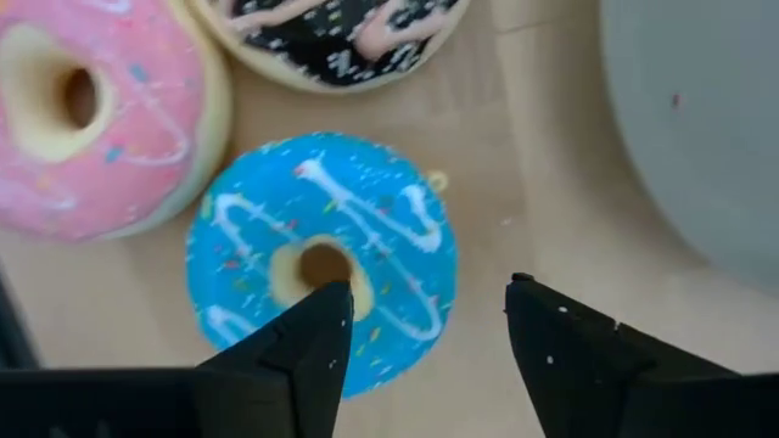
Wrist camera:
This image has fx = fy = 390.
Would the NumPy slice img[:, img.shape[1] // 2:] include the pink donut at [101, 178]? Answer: No
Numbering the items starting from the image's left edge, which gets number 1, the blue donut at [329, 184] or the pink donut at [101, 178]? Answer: The pink donut
